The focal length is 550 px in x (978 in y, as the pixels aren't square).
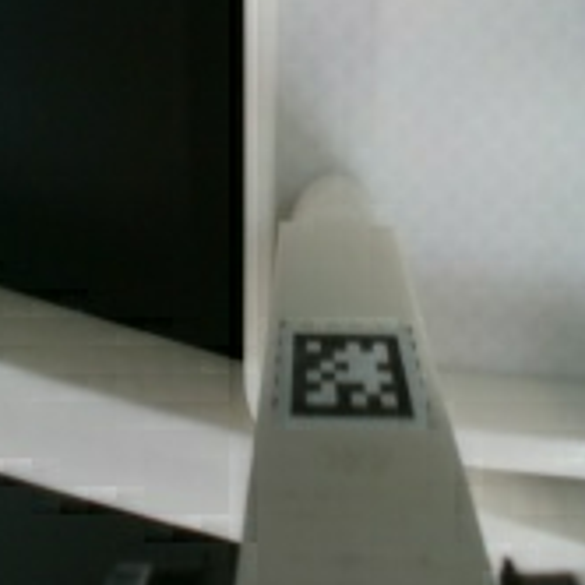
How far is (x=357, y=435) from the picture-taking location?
0.078 m

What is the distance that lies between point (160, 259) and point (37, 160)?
4.1 cm

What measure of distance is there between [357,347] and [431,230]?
8.1 centimetres

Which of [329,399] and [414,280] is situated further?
[414,280]

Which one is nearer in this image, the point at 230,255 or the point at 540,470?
the point at 540,470

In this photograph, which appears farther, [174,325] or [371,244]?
[174,325]

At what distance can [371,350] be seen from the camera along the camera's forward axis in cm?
10.3

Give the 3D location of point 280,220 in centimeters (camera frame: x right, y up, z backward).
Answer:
(-0.4, 1.3, -17.9)

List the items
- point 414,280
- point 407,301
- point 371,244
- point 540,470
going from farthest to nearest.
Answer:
point 414,280
point 540,470
point 371,244
point 407,301

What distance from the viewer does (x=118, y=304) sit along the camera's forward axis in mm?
188

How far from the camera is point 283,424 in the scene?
80 mm

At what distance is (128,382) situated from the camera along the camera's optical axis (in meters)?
0.170

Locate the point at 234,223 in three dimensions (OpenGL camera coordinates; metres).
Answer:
(-0.019, 0.013, -0.181)

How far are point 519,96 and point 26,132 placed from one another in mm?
153

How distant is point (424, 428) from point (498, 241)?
4.32 inches

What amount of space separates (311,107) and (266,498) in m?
0.113

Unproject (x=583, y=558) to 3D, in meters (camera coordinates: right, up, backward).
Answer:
(0.088, -0.045, -0.165)

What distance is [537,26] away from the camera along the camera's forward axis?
0.164 meters

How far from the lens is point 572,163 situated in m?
0.170

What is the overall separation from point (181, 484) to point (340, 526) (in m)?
0.108

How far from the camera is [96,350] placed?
178 millimetres

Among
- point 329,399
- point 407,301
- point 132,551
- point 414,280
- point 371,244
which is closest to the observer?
point 329,399

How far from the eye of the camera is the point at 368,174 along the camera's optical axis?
0.175 metres
